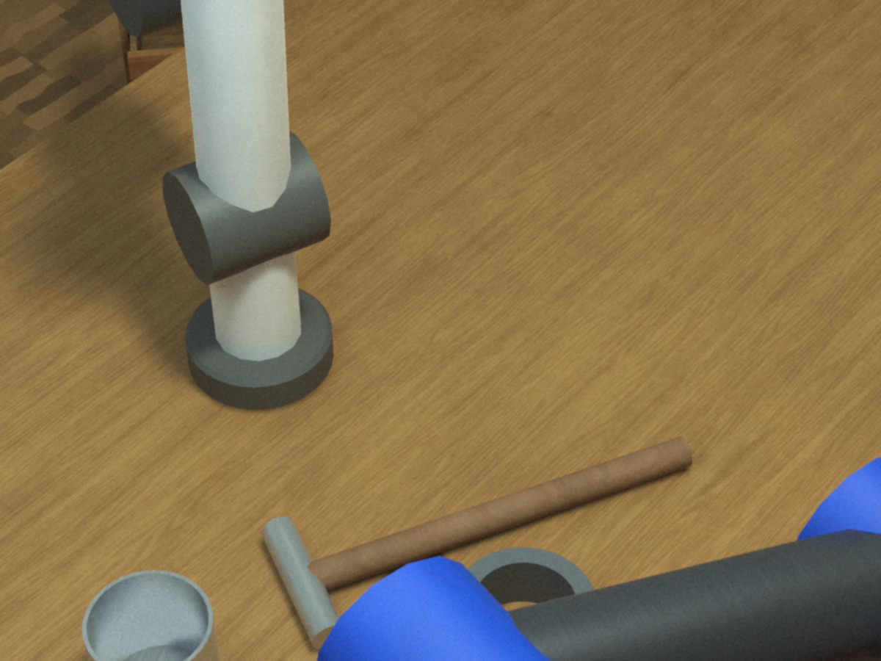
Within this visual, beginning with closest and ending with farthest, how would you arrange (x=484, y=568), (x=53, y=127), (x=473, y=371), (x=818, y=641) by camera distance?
(x=818, y=641), (x=484, y=568), (x=473, y=371), (x=53, y=127)

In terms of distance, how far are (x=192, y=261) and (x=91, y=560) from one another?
241 millimetres

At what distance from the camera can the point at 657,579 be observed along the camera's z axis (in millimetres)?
894

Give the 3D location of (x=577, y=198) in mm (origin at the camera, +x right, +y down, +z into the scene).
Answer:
(123, -119, 1810)

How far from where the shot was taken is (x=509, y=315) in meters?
1.709

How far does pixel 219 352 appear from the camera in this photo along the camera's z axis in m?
1.632

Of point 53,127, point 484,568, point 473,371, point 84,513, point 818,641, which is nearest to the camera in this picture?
point 818,641

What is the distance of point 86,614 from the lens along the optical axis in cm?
138.5

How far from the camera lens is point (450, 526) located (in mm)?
1520

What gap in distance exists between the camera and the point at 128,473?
5.216ft

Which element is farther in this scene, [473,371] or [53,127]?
[53,127]

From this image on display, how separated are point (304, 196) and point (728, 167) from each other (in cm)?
48.7

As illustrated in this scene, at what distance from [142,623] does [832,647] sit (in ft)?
2.199

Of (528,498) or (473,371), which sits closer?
(528,498)

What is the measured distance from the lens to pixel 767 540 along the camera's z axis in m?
1.541

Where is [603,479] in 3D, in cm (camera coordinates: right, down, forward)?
(12.6, 11.5, 155.4)

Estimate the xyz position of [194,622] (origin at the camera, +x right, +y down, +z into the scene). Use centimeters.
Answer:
(-17.5, 20.8, 143.6)

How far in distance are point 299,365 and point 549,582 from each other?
28.9 cm

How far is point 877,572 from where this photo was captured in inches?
36.32

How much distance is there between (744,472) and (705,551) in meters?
0.086

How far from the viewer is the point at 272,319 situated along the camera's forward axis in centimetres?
159.7

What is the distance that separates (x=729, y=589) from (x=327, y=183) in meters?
0.993

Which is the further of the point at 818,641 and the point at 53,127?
the point at 53,127
